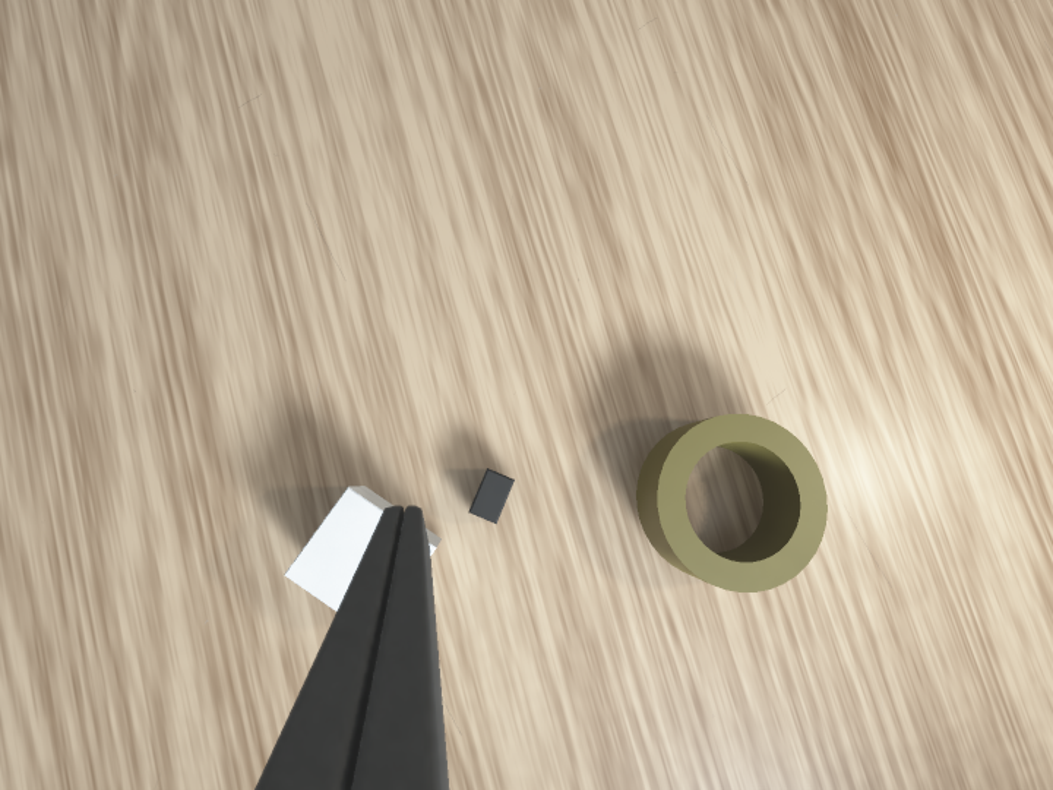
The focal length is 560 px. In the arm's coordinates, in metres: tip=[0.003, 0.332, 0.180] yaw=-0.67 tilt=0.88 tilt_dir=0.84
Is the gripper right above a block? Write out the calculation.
Block: at (492, 496)
Going straight down, the gripper lands at: (456, 494)
Error right in the image: about 0.024 m
Error up in the image: about -0.001 m
Image right, in the arm's axes = (cos(yaw), sin(yaw)) = (cos(-0.67), sin(-0.67)) = (0.784, -0.621)
Image up, in the arm's axes = (-sin(yaw), cos(yaw)) = (0.621, 0.784)
Move = error right * image right + error up * image up = 0.024 * (0.784, -0.621) + (-0.001) * (0.621, 0.784) = (0.018, -0.016) m
Target = tip + move = (0.003, 0.332) + (0.018, -0.016) = (0.021, 0.316) m
Length of the move = sqrt(0.018^2 + (-0.016)^2) = 0.024 m
Lined up (within 0.02 m)? 0.024 >= 0.02, so no
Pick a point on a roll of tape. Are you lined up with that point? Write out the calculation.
Roll of tape: at (781, 511)
Going straight down, the gripper lands at: (456, 494)
Error right in the image: about 0.221 m
Error up in the image: about -0.013 m
Image right, in the arm's axes = (cos(yaw), sin(yaw)) = (cos(-0.67), sin(-0.67)) = (0.784, -0.621)
Image up, in the arm's axes = (-sin(yaw), cos(yaw)) = (0.621, 0.784)
Move = error right * image right + error up * image up = 0.221 * (0.784, -0.621) + (-0.013) * (0.621, 0.784) = (0.165, -0.147) m
Target = tip + move = (0.003, 0.332) + (0.165, -0.147) = (0.168, 0.185) m
Length of the move = sqrt(0.165^2 + (-0.147)^2) = 0.221 m
Lined up (within 0.02 m)? 0.221 >= 0.02, so no
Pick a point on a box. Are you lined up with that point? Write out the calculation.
Box: at (341, 546)
Going straight down, the gripper lands at: (456, 494)
Error right in the image: about -0.065 m
Error up in the image: about -0.029 m
Image right, in the arm's axes = (cos(yaw), sin(yaw)) = (cos(-0.67), sin(-0.67)) = (0.784, -0.621)
Image up, in the arm's axes = (-sin(yaw), cos(yaw)) = (0.621, 0.784)
Move = error right * image right + error up * image up = -0.065 * (0.784, -0.621) + (-0.029) * (0.621, 0.784) = (-0.069, 0.018) m
Target = tip + move = (0.003, 0.332) + (-0.069, 0.018) = (-0.066, 0.350) m
Length of the move = sqrt((-0.069)^2 + 0.018^2) = 0.071 m
Lined up (within 0.02 m)? 0.071 >= 0.02, so no
